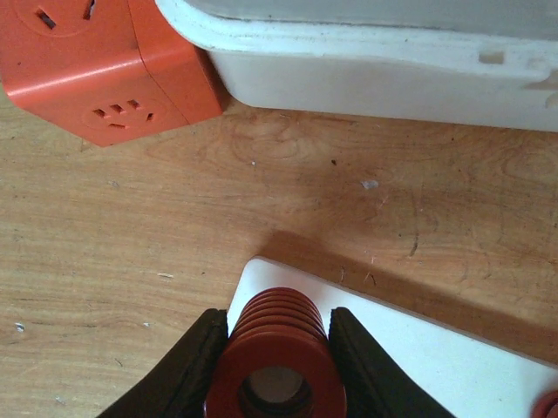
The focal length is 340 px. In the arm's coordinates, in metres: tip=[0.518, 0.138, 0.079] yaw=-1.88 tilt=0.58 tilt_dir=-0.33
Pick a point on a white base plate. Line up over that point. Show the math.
White base plate: pixel (481, 380)
Going straight down, the gripper lands at: (279, 323)
Offset right in the picture ≈ 0.081 m
Offset up in the picture ≈ -0.033 m
Picture right, in the arm's axes = (cos(yaw), sin(yaw)) = (cos(-1.88), sin(-1.88)) = (-0.304, -0.953)
Picture up, in the arm's axes = (-sin(yaw), cos(yaw)) = (0.953, -0.304)
Move = offset right × picture right + offset up × picture up = 0.081 × (-0.304, -0.953) + (-0.033) × (0.953, -0.304) = (-0.056, -0.067) m
New position = tip + move = (0.518, 0.138) + (-0.056, -0.067) = (0.462, 0.071) m
Length of the move = √((-0.056)² + (-0.067)²) = 0.087 m
Already lined up (within 0.02 m)? 0.087 ≥ 0.02, so no
